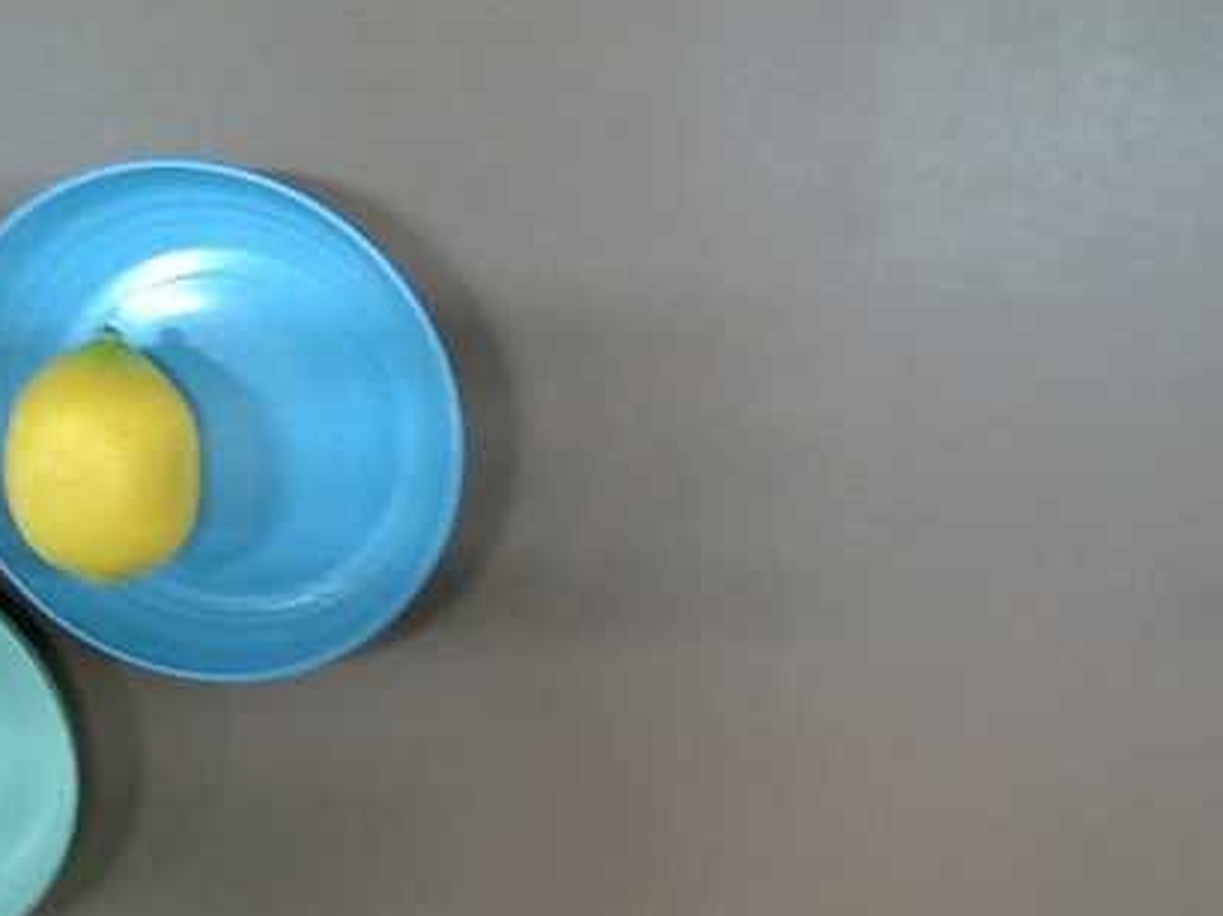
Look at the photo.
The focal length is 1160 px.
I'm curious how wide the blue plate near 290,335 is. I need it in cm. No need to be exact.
19cm
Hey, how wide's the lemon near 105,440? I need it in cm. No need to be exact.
7cm
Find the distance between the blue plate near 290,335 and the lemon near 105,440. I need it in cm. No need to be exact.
8cm
